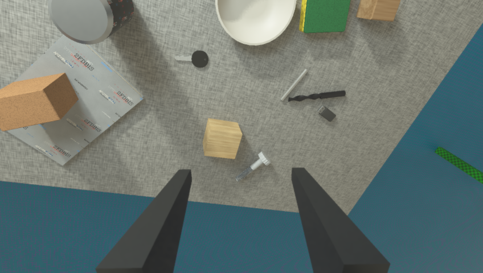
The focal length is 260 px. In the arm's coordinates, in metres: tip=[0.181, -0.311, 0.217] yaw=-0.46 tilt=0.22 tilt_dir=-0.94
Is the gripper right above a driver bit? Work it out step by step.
Driver bit: pixel (294, 85)
Where the gripper would land: (204, 58)
Gap right in the picture ≈ 0.153 m
Gap up in the picture ≈ -0.054 m
Picture right, in the arm's axes = (cos(yaw), sin(yaw)) = (cos(-0.46), sin(-0.46)) = (0.896, -0.444)
Picture up, in the arm's axes = (-sin(yaw), cos(yaw)) = (0.444, 0.896)
Move = gap right × picture right + gap up × picture up = 0.153 × (0.896, -0.444) + (-0.054) × (0.444, 0.896) = (0.113, -0.116) m
Goal = tip + move = (0.181, -0.311) + (0.113, -0.116) = (0.294, -0.427) m
Distance to move = √(0.113² + (-0.116)²) = 0.162 m
Lined up (within 0.02 m)? 0.162 ≥ 0.02, so no
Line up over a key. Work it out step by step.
Key: pixel (196, 58)
Where the gripper would land: (204, 58)
Gap right in the picture ≈ -0.013 m
Gap up in the picture ≈ 0.001 m
Picture right, in the arm's axes = (cos(yaw), sin(yaw)) = (cos(-0.46), sin(-0.46)) = (0.896, -0.444)
Picture up, in the arm's axes = (-sin(yaw), cos(yaw)) = (0.444, 0.896)
Move = gap right × picture right + gap up × picture up = -0.013 × (0.896, -0.444) + 0.001 × (0.444, 0.896) = (-0.011, 0.007) m
Goal = tip + move = (0.181, -0.311) + (-0.011, 0.007) = (0.170, -0.304) m
Distance to move = √((-0.011)² + 0.007²) = 0.013 m
Already lined up (within 0.02 m)? 0.013 < 0.02, so yes
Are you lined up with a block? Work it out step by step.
Block: pixel (221, 139)
Where the gripper would land: (204, 58)
Gap right in the picture ≈ 0.016 m
Gap up in the picture ≈ -0.124 m
Picture right, in the arm's axes = (cos(yaw), sin(yaw)) = (cos(-0.46), sin(-0.46)) = (0.896, -0.444)
Picture up, in the arm's axes = (-sin(yaw), cos(yaw)) = (0.444, 0.896)
Move = gap right × picture right + gap up × picture up = 0.016 × (0.896, -0.444) + (-0.124) × (0.444, 0.896) = (-0.041, -0.118) m
Goal = tip + move = (0.181, -0.311) + (-0.041, -0.118) = (0.140, -0.429) m
Distance to move = √((-0.041)² + (-0.118)²) = 0.125 m
Lined up (within 0.02 m)? 0.125 ≥ 0.02, so no
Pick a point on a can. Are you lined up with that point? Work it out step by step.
Can: pixel (90, 18)
Where the gripper would land: (204, 58)
Gap right in the picture ≈ -0.108 m
Gap up in the picture ≈ 0.075 m
Picture right, in the arm's axes = (cos(yaw), sin(yaw)) = (cos(-0.46), sin(-0.46)) = (0.896, -0.444)
Picture up, in the arm's axes = (-sin(yaw), cos(yaw)) = (0.444, 0.896)
Move = gap right × picture right + gap up × picture up = -0.108 × (0.896, -0.444) + 0.075 × (0.444, 0.896) = (-0.063, 0.115) m
Goal = tip + move = (0.181, -0.311) + (-0.063, 0.115) = (0.118, -0.196) m
Distance to move = √((-0.063)² + 0.115²) = 0.131 m
Lined up (within 0.02 m)? 0.131 ≥ 0.02, so no
